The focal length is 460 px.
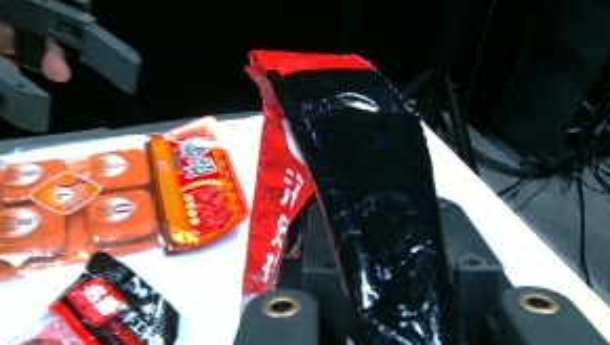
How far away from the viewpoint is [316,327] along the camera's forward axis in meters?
0.066

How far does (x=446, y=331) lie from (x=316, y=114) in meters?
0.058

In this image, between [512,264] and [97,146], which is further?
[97,146]

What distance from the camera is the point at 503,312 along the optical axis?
0.069 metres

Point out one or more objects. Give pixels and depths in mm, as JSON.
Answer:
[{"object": "pouch", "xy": [360, 221], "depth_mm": 83}, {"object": "orange packet", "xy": [55, 205], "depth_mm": 452}]

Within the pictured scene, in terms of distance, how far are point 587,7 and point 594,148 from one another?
0.609 meters

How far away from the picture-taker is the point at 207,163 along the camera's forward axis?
0.534 meters

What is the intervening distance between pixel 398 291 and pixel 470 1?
1.564 meters

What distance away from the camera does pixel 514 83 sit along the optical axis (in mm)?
1605

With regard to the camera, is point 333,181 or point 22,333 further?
point 22,333

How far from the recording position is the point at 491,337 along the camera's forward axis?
73 mm

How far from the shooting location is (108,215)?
451 millimetres

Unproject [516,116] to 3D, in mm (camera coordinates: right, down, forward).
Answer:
(780, -205, 1638)

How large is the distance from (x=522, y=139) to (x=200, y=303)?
1.558 metres

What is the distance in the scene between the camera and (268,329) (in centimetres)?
6.6

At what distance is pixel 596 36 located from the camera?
1.355 metres

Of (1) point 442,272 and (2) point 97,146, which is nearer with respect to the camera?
(1) point 442,272

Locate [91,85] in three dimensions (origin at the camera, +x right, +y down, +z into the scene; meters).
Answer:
(-0.539, -0.220, 1.222)
